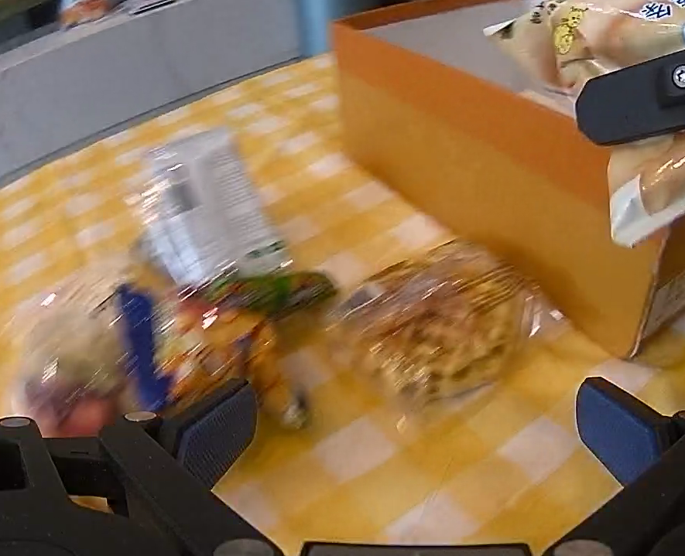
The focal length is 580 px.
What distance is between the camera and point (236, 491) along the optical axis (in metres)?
0.285

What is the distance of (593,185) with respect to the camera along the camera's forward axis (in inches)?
9.91

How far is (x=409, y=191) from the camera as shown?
0.432m

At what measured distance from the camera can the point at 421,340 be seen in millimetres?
295

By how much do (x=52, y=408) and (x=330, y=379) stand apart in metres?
0.159

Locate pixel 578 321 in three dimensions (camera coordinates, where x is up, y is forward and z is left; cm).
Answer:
(-2.6, 31.5, -13.5)

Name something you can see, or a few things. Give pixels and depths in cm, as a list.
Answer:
- checked tablecloth [381,475]: 28.1 cm

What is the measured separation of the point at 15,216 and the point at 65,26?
149.5cm

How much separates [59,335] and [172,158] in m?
0.145

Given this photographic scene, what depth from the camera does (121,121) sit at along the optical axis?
1.745 m

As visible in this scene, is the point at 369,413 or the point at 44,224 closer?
the point at 369,413

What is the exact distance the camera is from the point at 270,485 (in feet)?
0.935

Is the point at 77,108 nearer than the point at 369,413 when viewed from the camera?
No

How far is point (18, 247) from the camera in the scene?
50.7cm

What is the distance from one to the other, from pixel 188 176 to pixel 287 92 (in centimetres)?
32.3

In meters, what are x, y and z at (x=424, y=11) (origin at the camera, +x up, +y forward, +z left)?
(0.228, 0.454, -0.066)

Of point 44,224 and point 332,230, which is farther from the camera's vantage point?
point 44,224

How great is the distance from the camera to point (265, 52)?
1885 mm
